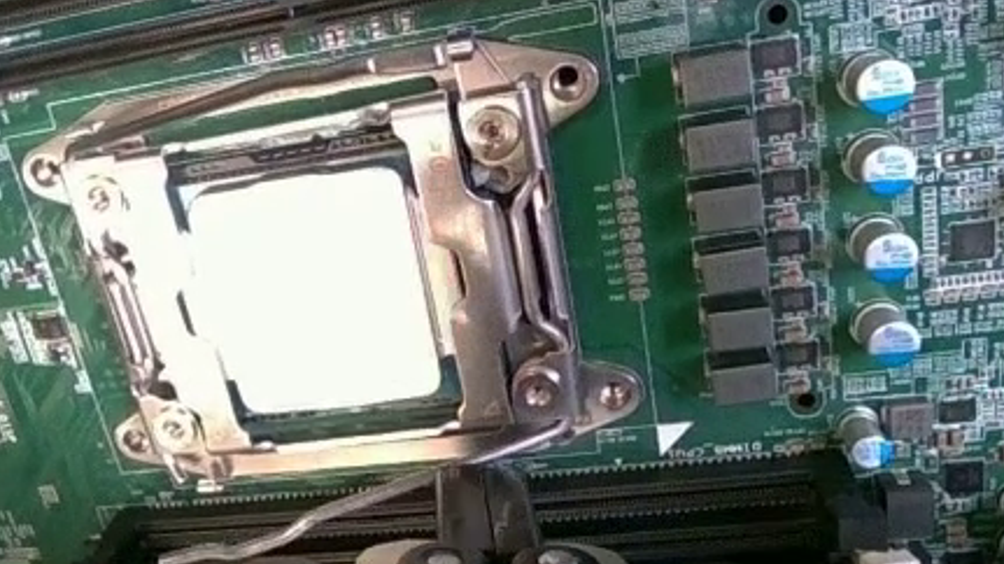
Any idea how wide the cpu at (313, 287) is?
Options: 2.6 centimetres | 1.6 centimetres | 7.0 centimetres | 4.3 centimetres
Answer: 4.3 centimetres
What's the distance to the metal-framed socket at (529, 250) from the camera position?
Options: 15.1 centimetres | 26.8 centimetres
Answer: 15.1 centimetres
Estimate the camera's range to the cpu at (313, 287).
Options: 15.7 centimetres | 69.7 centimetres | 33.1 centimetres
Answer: 15.7 centimetres
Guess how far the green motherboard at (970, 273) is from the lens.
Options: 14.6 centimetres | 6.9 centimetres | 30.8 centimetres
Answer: 14.6 centimetres
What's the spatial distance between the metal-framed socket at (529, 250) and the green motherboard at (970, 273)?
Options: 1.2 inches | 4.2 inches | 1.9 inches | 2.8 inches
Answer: 2.8 inches
